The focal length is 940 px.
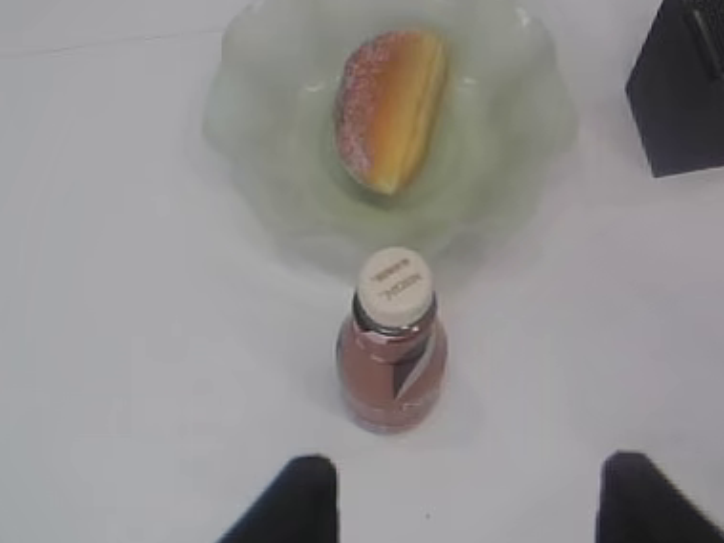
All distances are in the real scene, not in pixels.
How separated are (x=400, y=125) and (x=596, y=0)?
0.681 feet

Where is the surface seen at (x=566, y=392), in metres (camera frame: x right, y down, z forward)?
(0.119, 0.071, 0.541)

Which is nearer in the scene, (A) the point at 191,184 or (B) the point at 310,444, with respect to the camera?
(B) the point at 310,444

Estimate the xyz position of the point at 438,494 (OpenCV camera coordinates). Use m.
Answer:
(0.042, 0.124, 0.520)

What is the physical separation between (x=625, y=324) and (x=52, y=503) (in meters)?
0.338

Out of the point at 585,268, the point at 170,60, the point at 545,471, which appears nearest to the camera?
the point at 545,471

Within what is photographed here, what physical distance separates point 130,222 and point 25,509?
0.174 m

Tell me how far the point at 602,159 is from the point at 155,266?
289mm

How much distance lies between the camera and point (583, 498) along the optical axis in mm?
516

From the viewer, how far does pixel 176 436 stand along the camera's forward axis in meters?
0.537

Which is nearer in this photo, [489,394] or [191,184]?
[489,394]

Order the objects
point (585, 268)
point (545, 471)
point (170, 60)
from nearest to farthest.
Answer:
point (545, 471), point (585, 268), point (170, 60)

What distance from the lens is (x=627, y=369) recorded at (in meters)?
0.545

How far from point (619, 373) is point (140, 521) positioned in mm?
281

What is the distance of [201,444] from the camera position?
0.534 meters

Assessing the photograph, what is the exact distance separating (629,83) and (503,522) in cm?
30.0

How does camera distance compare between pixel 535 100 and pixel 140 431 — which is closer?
pixel 140 431

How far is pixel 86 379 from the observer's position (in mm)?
551

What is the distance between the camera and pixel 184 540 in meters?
0.514

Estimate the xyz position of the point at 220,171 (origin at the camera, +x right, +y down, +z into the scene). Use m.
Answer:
(-0.088, -0.063, 0.603)

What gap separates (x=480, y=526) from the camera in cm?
51.2

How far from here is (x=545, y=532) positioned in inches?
20.05

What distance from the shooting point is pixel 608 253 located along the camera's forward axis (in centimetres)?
57.6
